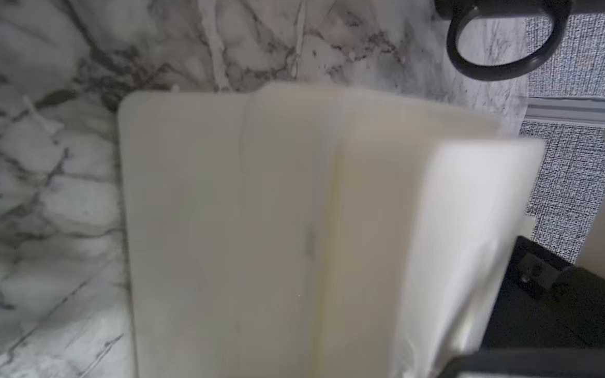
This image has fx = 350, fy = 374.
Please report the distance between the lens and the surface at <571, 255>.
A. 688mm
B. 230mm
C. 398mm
A
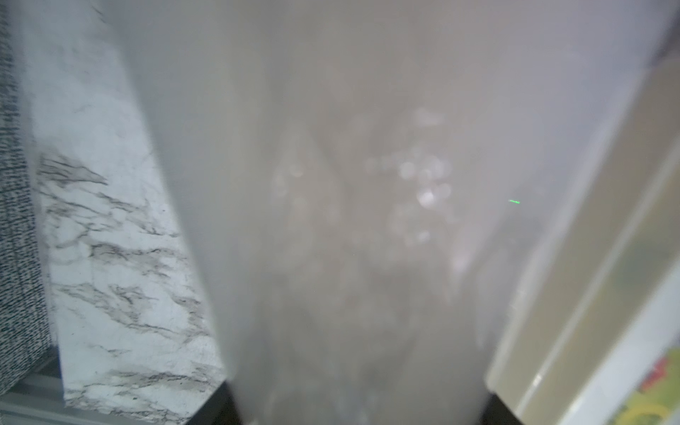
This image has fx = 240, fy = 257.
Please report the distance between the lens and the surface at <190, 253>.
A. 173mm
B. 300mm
A
